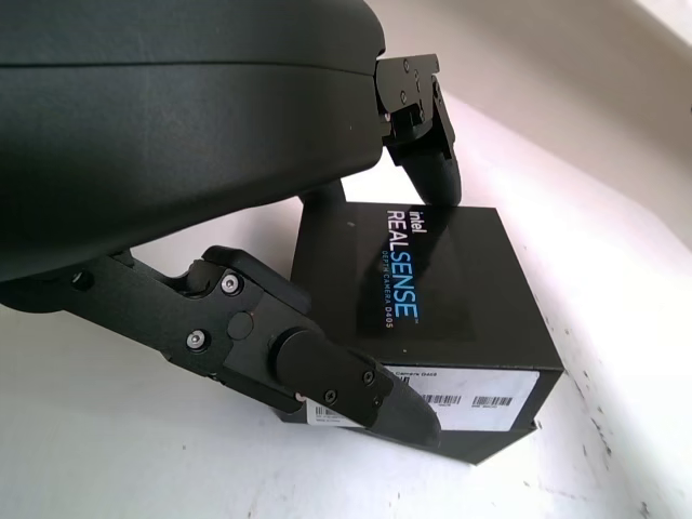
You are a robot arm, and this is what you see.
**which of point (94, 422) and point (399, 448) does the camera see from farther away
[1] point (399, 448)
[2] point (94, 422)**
[1] point (399, 448)

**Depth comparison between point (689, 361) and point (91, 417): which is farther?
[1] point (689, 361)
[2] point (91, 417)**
[1] point (689, 361)

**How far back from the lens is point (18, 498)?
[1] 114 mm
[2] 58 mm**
[1] 114 mm

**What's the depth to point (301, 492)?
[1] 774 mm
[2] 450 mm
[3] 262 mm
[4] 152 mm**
[4] 152 mm

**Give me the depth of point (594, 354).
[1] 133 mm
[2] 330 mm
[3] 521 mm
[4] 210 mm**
[2] 330 mm

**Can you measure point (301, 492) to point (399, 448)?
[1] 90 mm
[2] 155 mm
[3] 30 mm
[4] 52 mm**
[4] 52 mm

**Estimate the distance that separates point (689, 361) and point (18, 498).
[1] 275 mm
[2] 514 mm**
[2] 514 mm

